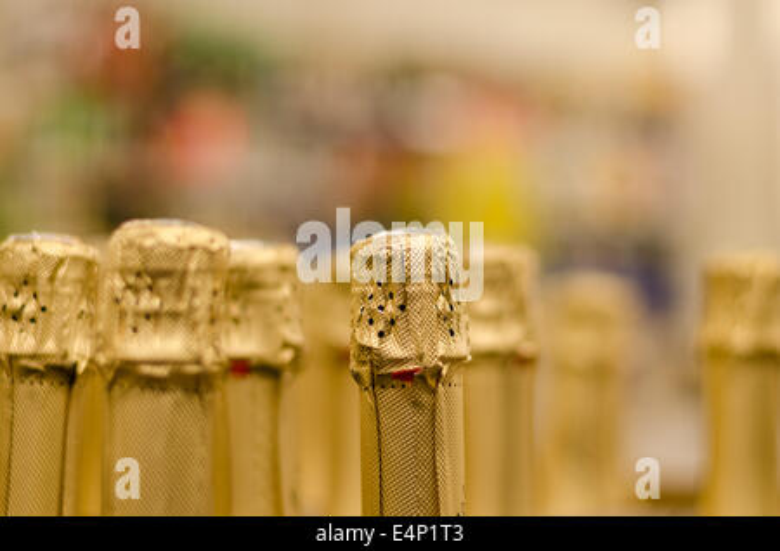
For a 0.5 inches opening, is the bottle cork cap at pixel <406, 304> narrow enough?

no

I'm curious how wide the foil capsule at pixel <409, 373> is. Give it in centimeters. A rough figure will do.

That'd be about 3 centimeters.

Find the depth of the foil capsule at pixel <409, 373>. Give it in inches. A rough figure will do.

Roughly 18 inches.

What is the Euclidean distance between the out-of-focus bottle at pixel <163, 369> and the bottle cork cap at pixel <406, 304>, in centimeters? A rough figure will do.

roughly 8 centimeters

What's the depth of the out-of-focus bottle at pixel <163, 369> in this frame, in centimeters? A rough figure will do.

Roughly 49 centimeters from the viewpoint.

